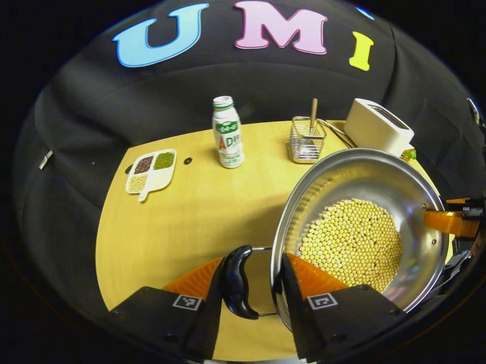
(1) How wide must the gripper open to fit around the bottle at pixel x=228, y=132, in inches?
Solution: 2.3 inches
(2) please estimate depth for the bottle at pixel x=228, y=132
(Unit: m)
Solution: 0.324 meters
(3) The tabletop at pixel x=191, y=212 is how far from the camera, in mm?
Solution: 347 millimeters
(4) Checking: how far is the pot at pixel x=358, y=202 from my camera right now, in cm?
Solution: 20.8 centimeters
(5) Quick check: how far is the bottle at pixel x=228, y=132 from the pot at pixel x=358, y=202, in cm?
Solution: 28.9 centimeters
